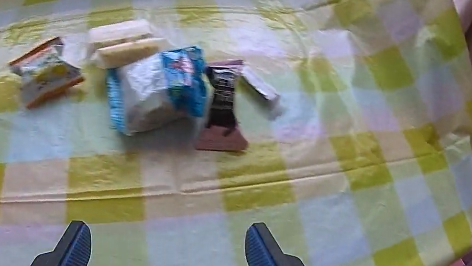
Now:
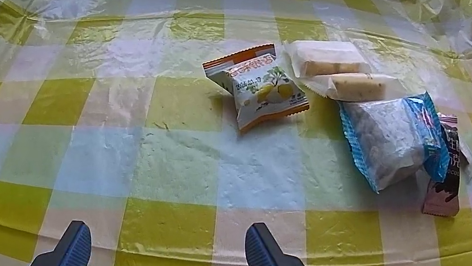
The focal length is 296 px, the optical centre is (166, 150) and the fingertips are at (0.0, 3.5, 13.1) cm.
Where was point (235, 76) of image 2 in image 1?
[24, 67]
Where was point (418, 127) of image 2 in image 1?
[166, 73]
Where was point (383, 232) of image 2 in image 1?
[144, 168]
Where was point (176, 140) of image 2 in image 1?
out of view
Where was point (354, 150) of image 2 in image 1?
[115, 105]
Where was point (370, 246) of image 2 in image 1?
[130, 181]
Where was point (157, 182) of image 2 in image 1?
out of view
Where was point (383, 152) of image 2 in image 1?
[130, 101]
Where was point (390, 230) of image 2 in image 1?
[153, 166]
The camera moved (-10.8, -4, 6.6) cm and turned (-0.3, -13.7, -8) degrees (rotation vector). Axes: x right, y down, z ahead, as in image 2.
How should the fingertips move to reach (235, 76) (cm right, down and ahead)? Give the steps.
Same point in image 1: (24, 67)
Lens distortion: too large to triangulate
Estimated depth ≈ 20.0 cm
Right of the camera ≈ 4.9 cm
Down from the camera ≈ -5.2 cm
From the fingertips = (right, down, depth) - fingertips = (4.9, -5.2, 20.0) - (0.0, 3.5, 13.1) = (4.9, -8.7, 6.9) cm
If I closed now, would that point be between the fingertips? no
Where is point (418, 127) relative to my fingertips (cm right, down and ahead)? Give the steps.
Same point in image 1: (166, 73)
Lens distortion: too large to triangulate
Estimated depth ≈ 14.3 cm
Right of the camera ≈ 16.8 cm
Down from the camera ≈ -1.6 cm
From the fingertips = (right, down, depth) - fingertips = (16.8, -1.6, 14.3) - (0.0, 3.5, 13.1) = (16.8, -5.1, 1.2) cm
If I closed now, would that point be between the fingertips? no
